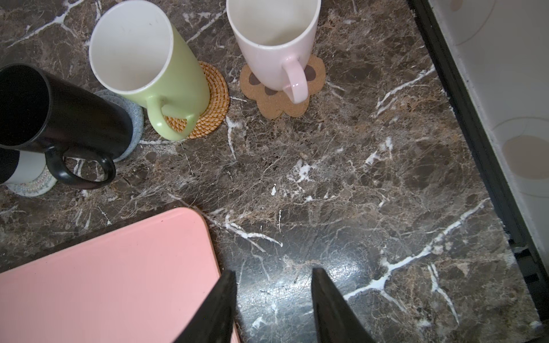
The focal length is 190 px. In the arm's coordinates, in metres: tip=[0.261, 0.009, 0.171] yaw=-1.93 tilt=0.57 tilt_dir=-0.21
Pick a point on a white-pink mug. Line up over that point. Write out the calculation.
White-pink mug: pixel (283, 48)
Going straight down, the gripper lands at: (286, 224)
Error right in the image ≈ 0.001 m
Error up in the image ≈ 0.151 m
Image right, in the arm's axes = (cos(yaw), sin(yaw)) = (cos(-1.93), sin(-1.93)) = (-0.352, -0.936)
Image up, in the arm's axes = (-sin(yaw), cos(yaw)) = (0.936, -0.352)
Move = error right * image right + error up * image up = 0.001 * (-0.352, -0.936) + 0.151 * (0.936, -0.352) = (0.141, -0.054) m
Target = tip + move = (0.261, 0.009) + (0.141, -0.054) = (0.402, -0.045) m
Length of the move = sqrt(0.141^2 + (-0.054)^2) = 0.151 m
Lined up to begin with (within 0.02 m)? 0.151 >= 0.02, so no
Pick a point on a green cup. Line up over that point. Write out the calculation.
Green cup: pixel (143, 62)
Going straight down, the gripper lands at: (286, 224)
Error right in the image ≈ -0.161 m
Error up in the image ≈ 0.177 m
Image right, in the arm's axes = (cos(yaw), sin(yaw)) = (cos(-1.93), sin(-1.93)) = (-0.352, -0.936)
Image up, in the arm's axes = (-sin(yaw), cos(yaw)) = (0.936, -0.352)
Move = error right * image right + error up * image up = -0.161 * (-0.352, -0.936) + 0.177 * (0.936, -0.352) = (0.222, 0.088) m
Target = tip + move = (0.261, 0.009) + (0.222, 0.088) = (0.483, 0.097) m
Length of the move = sqrt(0.222^2 + 0.088^2) = 0.239 m
Lined up to begin with (within 0.02 m)? 0.239 >= 0.02, so no
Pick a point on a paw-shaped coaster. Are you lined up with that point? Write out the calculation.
Paw-shaped coaster: pixel (273, 101)
Going straight down, the gripper lands at: (286, 224)
Error right in the image ≈ -0.017 m
Error up in the image ≈ 0.154 m
Image right, in the arm's axes = (cos(yaw), sin(yaw)) = (cos(-1.93), sin(-1.93)) = (-0.352, -0.936)
Image up, in the arm's axes = (-sin(yaw), cos(yaw)) = (0.936, -0.352)
Move = error right * image right + error up * image up = -0.017 * (-0.352, -0.936) + 0.154 * (0.936, -0.352) = (0.150, -0.038) m
Target = tip + move = (0.261, 0.009) + (0.150, -0.038) = (0.411, -0.029) m
Length of the move = sqrt(0.150^2 + (-0.038)^2) = 0.155 m
Lined up (within 0.02 m)? 0.155 >= 0.02, so no
